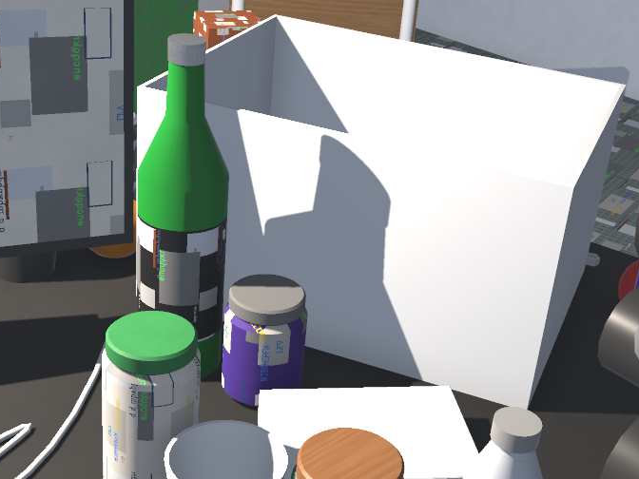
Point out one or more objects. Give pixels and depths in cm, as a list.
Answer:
- jar (263, 336): 88.1 cm
- bottle (184, 206): 86.7 cm

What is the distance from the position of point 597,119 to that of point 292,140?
37.2cm

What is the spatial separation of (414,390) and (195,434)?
0.226m

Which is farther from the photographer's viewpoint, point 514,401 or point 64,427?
point 514,401

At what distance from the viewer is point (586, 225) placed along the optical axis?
3.493ft

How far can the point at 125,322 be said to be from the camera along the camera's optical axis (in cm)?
75.5

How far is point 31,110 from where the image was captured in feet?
2.974

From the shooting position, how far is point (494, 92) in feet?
3.776

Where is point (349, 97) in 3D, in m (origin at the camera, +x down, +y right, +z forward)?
(-0.163, 0.034, 1.220)

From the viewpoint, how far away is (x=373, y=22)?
2.390 m

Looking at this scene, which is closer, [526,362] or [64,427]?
[64,427]

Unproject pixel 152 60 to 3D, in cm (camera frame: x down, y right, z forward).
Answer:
(-24.3, -22.6, 144.6)

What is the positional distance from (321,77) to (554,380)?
448mm

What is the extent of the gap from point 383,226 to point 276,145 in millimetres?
118

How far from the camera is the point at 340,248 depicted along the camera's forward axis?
95.5cm

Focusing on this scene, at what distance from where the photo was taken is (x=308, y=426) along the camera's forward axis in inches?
33.42

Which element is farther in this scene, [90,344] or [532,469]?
[90,344]

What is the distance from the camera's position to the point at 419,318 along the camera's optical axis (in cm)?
95.2
